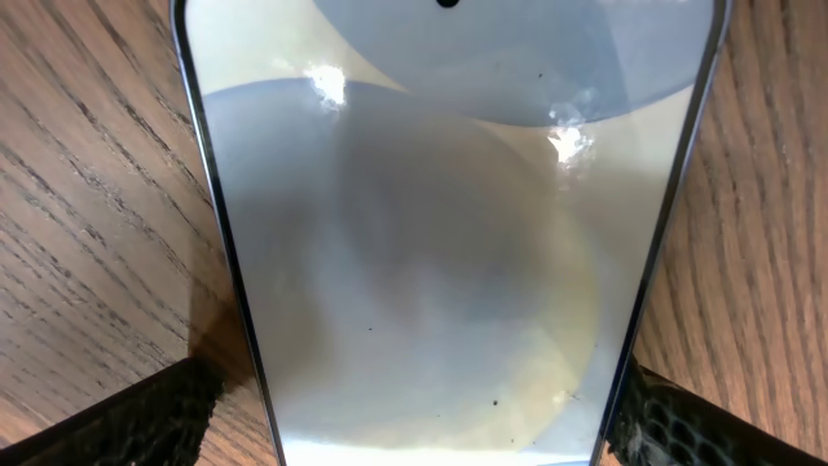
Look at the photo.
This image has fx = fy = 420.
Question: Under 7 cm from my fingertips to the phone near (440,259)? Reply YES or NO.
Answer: YES

